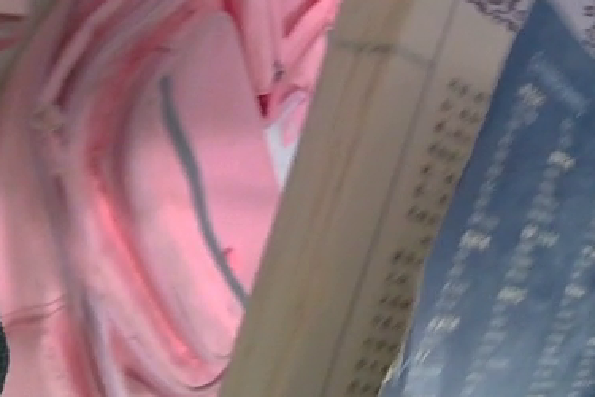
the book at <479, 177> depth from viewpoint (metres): 0.115
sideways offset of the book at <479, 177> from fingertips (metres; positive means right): 0.032
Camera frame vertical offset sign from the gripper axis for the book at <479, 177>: up
